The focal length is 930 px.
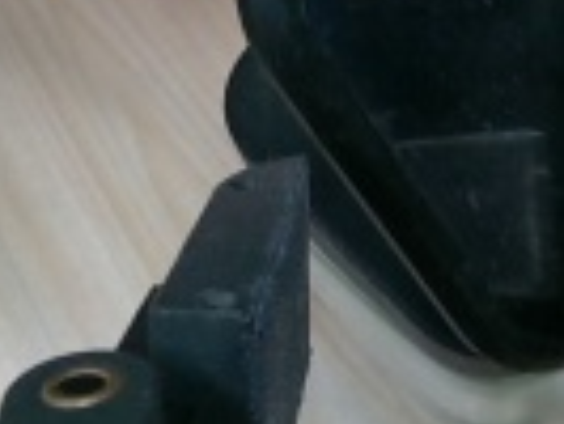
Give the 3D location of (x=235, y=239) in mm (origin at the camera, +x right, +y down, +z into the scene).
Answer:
(-4, 2, 85)

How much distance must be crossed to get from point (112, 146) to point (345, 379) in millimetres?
91

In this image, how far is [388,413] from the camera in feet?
0.695

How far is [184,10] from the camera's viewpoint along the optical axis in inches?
10.63

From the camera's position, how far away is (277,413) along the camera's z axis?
0.260 feet

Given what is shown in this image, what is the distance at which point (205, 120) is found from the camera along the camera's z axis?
0.254 metres

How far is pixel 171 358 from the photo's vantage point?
74 mm

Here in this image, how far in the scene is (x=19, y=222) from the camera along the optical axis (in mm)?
252

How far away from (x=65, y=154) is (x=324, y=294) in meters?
0.083

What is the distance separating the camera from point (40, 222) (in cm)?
25.0

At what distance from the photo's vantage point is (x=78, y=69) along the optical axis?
26.8cm

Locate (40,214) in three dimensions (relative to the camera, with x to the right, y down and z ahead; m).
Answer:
(-0.062, 0.000, 0.252)

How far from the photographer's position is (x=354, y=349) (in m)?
0.220

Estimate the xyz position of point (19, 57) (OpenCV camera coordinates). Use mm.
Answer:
(-74, -45, 274)
